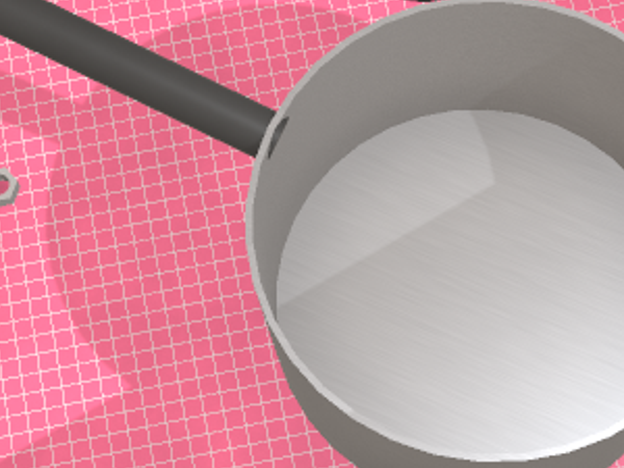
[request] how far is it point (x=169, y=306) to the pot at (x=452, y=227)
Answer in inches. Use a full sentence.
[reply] The straight-line distance between point (x=169, y=306) and the pot at (x=452, y=227) is 5.4 inches.
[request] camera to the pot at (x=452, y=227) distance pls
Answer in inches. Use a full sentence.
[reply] From the viewpoint of this photo, the pot at (x=452, y=227) is 33.7 inches away.
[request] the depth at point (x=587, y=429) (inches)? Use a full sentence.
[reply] Point (x=587, y=429) lies at roughly 32.4 inches from the camera.
